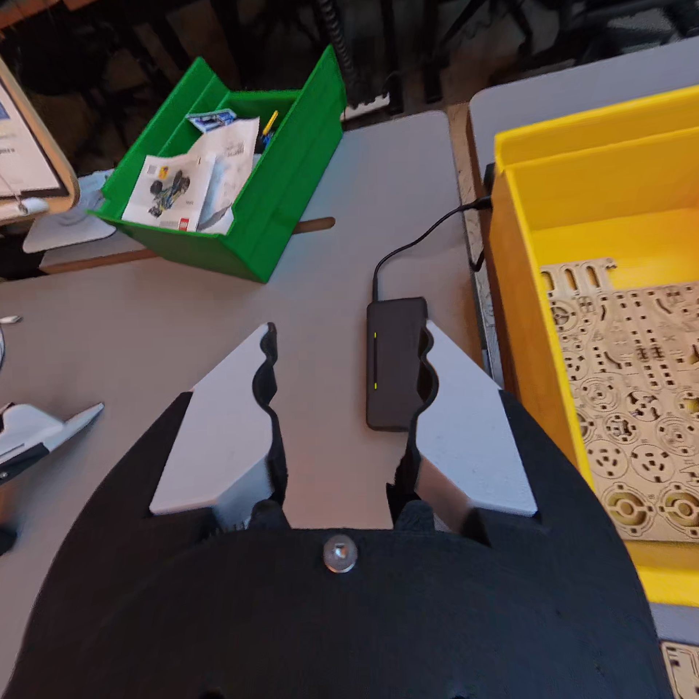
Of the grey bench at x=189, y=340 and the yellow bin at x=529, y=340, the one sitting further away is the grey bench.
Between the spot at pixel x=418, y=248 and the spot at pixel x=339, y=92, the lens is nearest to the spot at pixel x=418, y=248.
The camera is separated from the spot at pixel x=420, y=441 by 2.9 inches.
Relative to the camera, the spot at pixel x=607, y=524 sits at a depth of 2.3 inches.
The depth of the spot at pixel x=46, y=549 is 12.4 inches.
From the lens, the spot at pixel x=669, y=315 is about 9.1 inches away.
